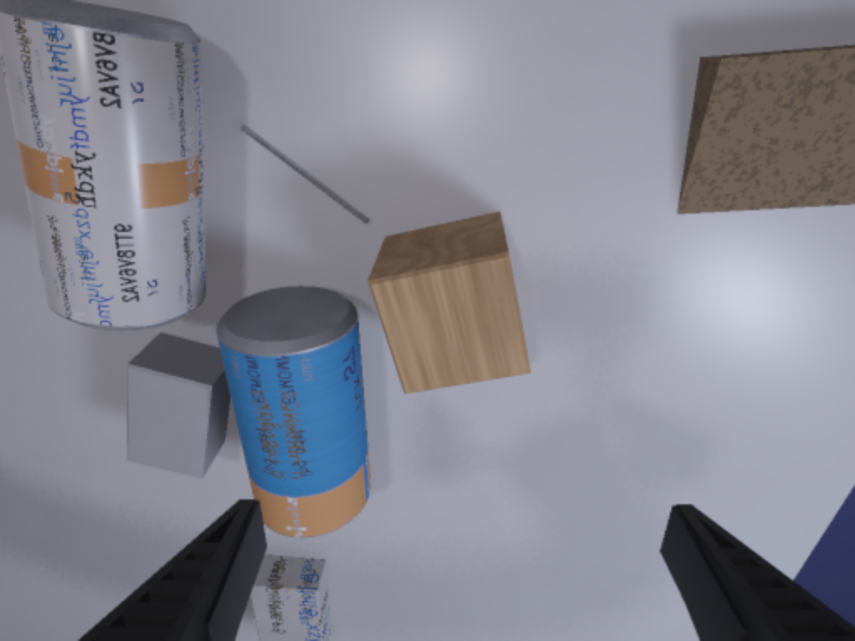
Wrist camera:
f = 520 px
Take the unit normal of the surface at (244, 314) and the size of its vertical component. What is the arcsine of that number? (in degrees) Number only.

0

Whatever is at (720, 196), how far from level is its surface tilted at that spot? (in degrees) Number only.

17

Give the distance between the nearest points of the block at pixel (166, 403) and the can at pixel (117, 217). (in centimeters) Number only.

4

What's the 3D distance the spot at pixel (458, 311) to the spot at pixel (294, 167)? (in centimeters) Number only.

11

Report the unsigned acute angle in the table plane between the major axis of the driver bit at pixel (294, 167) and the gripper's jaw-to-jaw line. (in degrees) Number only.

38

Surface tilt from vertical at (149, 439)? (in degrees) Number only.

90

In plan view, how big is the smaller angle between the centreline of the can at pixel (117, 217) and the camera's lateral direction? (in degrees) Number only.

80

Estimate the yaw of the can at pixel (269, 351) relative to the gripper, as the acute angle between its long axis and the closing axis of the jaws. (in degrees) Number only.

89

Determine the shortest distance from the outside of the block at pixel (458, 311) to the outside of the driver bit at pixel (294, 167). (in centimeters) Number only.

1

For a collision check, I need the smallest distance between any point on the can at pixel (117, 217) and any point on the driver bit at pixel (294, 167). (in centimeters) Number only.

2

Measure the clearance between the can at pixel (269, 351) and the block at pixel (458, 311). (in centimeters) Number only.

2

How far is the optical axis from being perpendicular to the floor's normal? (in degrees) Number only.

62

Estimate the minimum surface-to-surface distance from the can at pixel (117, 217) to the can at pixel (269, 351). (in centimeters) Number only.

1

